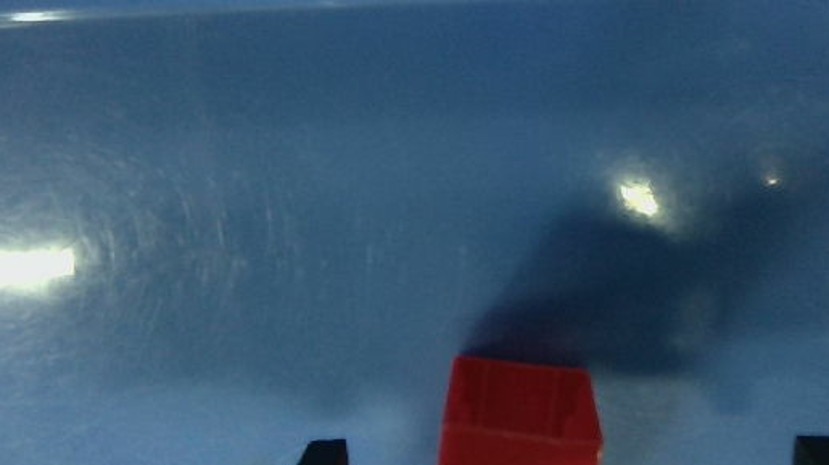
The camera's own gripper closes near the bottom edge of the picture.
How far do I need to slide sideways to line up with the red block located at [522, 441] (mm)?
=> left by 11
